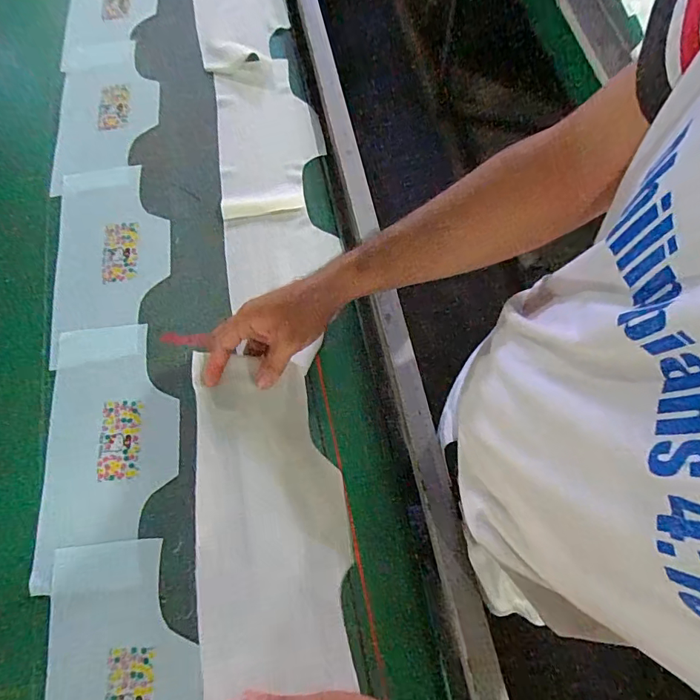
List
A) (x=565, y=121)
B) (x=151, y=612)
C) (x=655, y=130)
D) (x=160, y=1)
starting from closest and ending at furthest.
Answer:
(x=655, y=130), (x=565, y=121), (x=151, y=612), (x=160, y=1)

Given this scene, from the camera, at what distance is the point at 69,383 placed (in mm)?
594

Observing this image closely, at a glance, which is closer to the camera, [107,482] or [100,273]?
[107,482]

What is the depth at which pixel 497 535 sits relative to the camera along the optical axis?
0.379 metres

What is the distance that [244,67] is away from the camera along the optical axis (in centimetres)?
80.1

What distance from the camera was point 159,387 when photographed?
59.4 cm

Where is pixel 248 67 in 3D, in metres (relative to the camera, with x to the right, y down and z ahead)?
(-0.176, -0.479, 0.801)

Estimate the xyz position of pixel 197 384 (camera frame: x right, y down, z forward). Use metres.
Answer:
(-0.160, 0.037, 0.473)

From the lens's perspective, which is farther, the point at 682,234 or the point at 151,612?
the point at 151,612

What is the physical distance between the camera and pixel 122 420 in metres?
0.576

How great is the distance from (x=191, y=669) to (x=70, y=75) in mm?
1005

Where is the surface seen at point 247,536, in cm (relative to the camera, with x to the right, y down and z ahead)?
(-9.6, 17.4, 41.7)

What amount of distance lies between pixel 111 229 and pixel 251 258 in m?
0.230

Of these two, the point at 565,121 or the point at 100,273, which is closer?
the point at 565,121

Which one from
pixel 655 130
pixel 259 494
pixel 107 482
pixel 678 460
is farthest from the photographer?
pixel 107 482

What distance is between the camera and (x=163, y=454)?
558 mm

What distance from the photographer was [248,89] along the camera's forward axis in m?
0.775

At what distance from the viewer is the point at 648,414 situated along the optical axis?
235mm

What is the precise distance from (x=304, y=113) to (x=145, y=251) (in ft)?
1.103

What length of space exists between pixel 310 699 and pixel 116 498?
0.340 metres

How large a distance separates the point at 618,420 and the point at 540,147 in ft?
0.824

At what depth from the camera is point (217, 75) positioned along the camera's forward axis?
2.670ft

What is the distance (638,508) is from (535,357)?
13.3 centimetres
